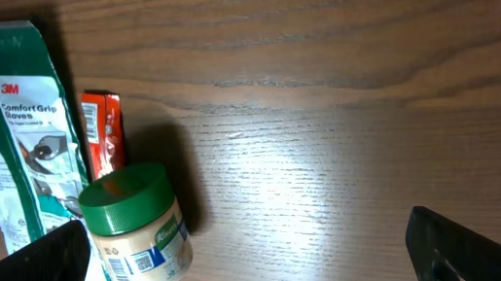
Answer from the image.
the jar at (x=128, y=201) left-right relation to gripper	left
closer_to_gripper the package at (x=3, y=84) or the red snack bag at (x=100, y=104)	the red snack bag
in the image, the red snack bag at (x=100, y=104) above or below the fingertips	above
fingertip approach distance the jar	9.9 cm
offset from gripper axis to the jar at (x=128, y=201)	7.5 cm left and 6.3 cm down
